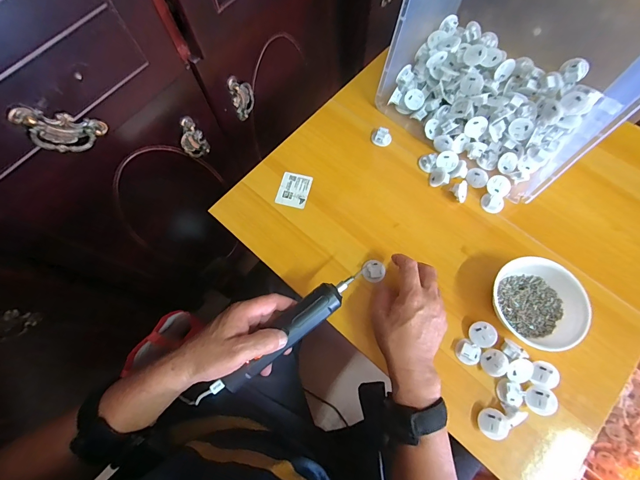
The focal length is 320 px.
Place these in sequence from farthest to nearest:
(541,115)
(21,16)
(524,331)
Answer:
1. (541,115)
2. (524,331)
3. (21,16)

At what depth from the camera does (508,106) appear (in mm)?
492

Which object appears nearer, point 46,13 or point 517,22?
point 46,13

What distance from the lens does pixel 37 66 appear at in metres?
0.305

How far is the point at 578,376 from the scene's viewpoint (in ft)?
1.375

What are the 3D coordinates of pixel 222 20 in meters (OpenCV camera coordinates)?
(-0.128, -0.288, 0.423)

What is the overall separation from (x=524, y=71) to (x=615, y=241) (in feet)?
0.934

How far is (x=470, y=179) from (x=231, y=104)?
16.20 inches

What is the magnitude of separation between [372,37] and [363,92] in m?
0.187

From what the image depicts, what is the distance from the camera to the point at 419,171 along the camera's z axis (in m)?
0.528

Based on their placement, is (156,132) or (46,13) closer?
(46,13)

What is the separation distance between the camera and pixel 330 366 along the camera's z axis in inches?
34.61

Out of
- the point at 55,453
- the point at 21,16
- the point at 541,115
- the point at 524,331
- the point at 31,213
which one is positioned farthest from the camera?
the point at 541,115

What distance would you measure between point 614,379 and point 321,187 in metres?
0.472

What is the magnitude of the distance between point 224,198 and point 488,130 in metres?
0.431

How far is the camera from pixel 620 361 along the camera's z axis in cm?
41.5

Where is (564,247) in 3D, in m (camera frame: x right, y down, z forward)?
(0.383, 0.011, 0.506)

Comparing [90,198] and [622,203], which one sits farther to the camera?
[622,203]

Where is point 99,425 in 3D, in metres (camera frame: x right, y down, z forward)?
(-0.219, 0.184, 0.320)

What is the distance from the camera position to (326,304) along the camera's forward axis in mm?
385

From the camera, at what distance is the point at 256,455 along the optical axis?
373mm

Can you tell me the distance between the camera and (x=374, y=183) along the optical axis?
528 mm

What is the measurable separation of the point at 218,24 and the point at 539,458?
2.215ft
